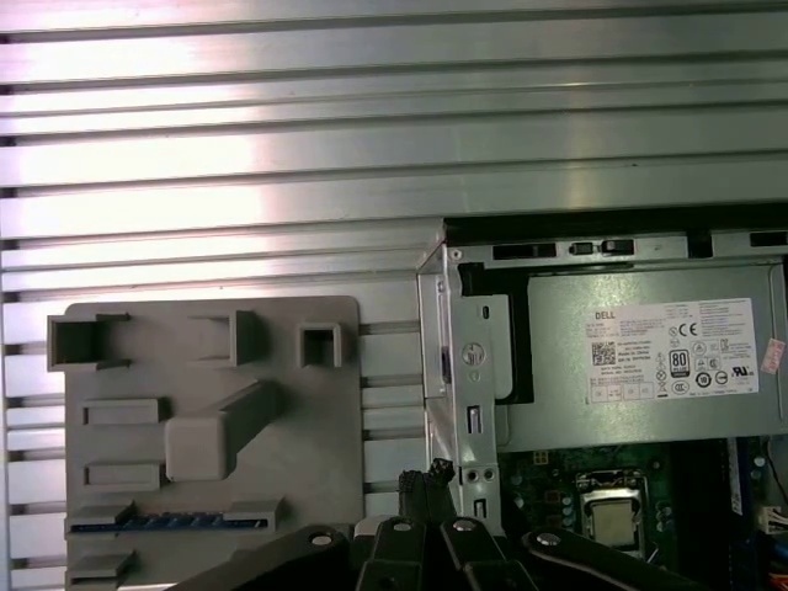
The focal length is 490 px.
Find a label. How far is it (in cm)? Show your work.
Pixel: (682, 350)
Edges: (588, 356), (754, 345)
Span in the image = √((754 − 588)² + (356 − 345)²) = 166 px
Actual span ≈ 7.5 cm
Depth = focal length × actual span / span in the image = 490 × 7.5 / 166 = 22.1 cm
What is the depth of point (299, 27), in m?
0.376
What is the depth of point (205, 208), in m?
0.371
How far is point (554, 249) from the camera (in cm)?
20.5
